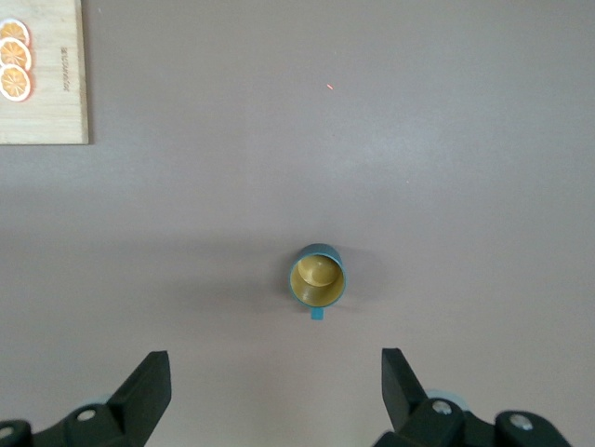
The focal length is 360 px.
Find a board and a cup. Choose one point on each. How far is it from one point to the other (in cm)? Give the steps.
Board: at (50, 116), depth ≈ 59.7 cm
Cup: at (317, 274), depth ≈ 59.5 cm
Difference across the image ≈ 51.8 cm
Depth difference = 59.7 - 59.5 = 0.2 cm
Total distance = √(difference across the image² + depth difference²) = √(51.8² + 0.2²) = 51.8 cm
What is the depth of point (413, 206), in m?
0.576
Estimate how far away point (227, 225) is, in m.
0.607
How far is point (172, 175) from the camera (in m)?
0.606
